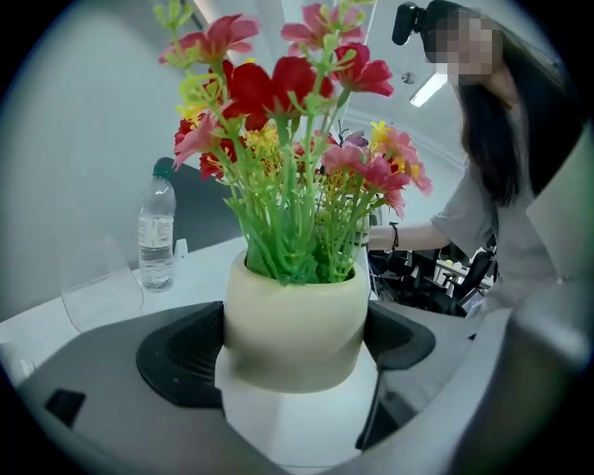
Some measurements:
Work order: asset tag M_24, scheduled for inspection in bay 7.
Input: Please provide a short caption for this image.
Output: Potted flowers between gripper jaws
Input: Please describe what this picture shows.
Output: A gripper with dark jaws is positioned around a cream pot of red, pink and yellow flowers on a white table, with a plastic bottle to the left and a person with long dark hair standing to the right.
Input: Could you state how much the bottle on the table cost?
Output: The price of the bottle cannot be determined from the photo.
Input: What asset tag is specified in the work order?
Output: The asset tag specified is M_24.
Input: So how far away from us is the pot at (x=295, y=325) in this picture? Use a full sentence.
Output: Looking through the camera, the pot at (x=295, y=325) is about 0.055m away.
